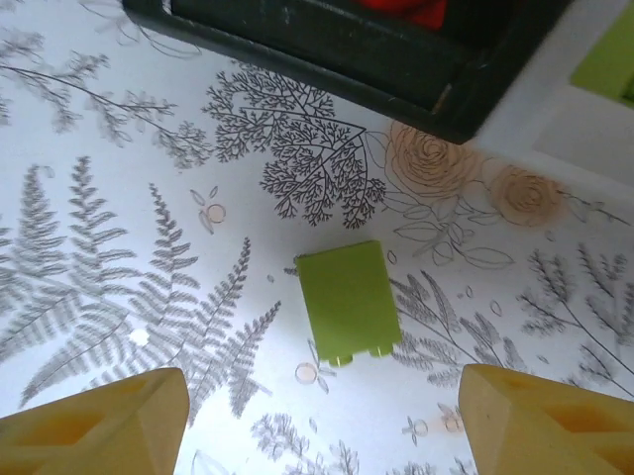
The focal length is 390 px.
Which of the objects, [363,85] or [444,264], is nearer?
[363,85]

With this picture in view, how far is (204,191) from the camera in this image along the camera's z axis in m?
0.153

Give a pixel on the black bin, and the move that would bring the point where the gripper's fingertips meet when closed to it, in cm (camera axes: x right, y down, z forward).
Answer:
(326, 39), offset (0.1, -9.5, 2.1)

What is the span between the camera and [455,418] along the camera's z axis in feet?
0.516

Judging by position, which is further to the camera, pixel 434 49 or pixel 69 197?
pixel 69 197

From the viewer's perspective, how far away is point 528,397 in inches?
2.83

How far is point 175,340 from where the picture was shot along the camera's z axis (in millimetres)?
153

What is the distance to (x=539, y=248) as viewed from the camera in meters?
0.157

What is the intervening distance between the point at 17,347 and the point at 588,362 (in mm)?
231

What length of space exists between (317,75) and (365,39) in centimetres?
1.8

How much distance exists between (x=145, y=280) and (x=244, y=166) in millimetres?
60

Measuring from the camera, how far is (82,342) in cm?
15.2

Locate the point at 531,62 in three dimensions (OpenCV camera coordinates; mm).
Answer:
(56, -47, 102)

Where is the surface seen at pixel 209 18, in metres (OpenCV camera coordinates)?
(-0.034, -0.068, 0.119)

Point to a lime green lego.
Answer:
(347, 303)

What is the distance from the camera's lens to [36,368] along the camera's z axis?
0.498 ft

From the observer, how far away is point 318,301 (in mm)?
140

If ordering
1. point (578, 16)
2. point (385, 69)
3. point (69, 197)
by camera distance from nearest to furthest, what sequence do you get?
point (578, 16)
point (385, 69)
point (69, 197)
